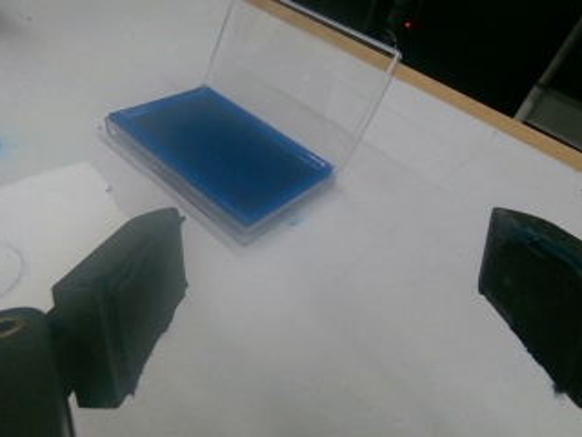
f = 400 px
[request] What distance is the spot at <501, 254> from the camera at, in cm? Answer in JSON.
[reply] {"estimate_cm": 8.8}
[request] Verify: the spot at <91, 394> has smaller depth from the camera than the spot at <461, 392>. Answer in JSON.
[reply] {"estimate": true}
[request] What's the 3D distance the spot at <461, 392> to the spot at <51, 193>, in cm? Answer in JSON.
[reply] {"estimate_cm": 24.0}
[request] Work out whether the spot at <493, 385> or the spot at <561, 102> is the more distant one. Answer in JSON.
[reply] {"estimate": "spot at <561, 102>"}
